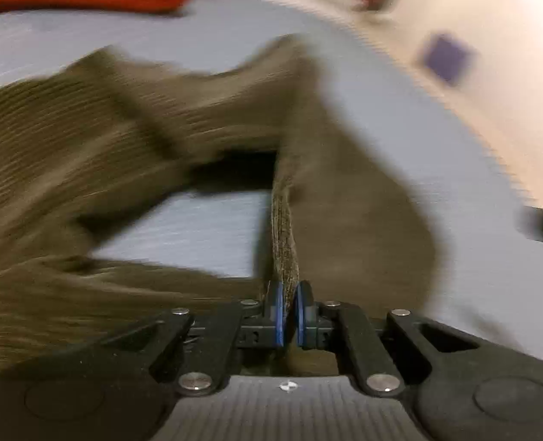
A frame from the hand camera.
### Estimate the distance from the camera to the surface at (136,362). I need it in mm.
65

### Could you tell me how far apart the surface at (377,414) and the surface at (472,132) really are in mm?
1060

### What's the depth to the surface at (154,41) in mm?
453

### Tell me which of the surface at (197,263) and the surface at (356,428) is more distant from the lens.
surface at (197,263)

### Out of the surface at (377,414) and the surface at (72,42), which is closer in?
surface at (377,414)

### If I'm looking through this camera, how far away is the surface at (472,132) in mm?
845

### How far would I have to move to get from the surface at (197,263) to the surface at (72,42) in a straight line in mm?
430

